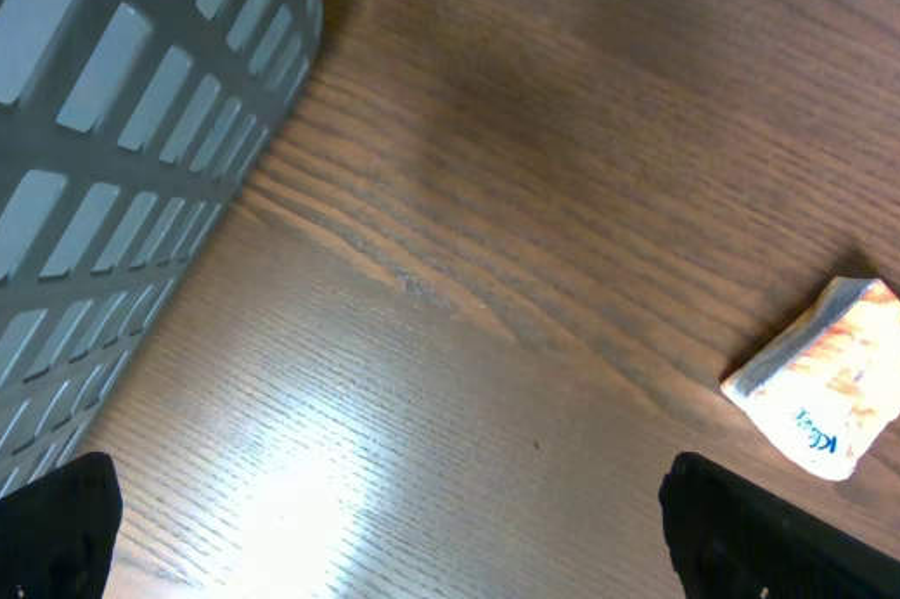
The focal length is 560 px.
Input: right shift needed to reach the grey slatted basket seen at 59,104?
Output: no
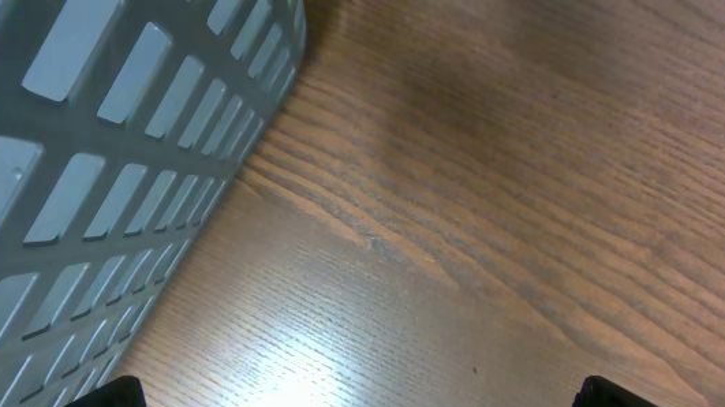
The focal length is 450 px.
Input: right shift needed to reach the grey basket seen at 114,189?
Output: no
